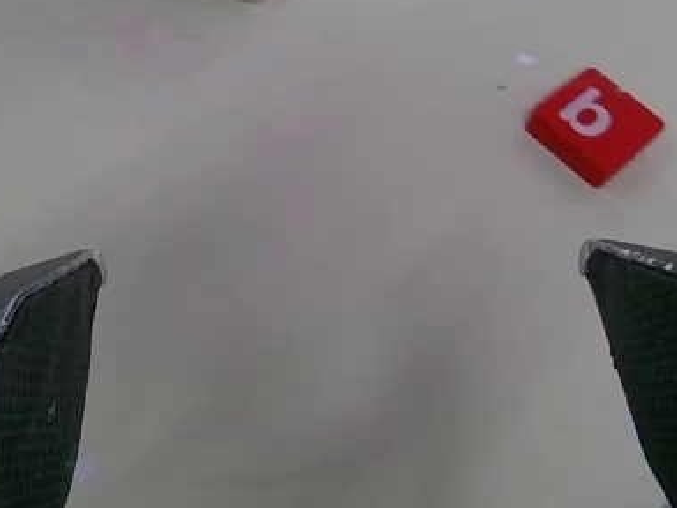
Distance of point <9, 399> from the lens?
7 centimetres

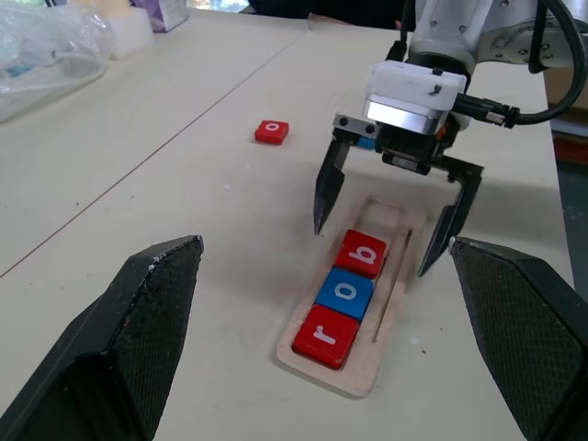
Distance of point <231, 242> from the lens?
27 centimetres

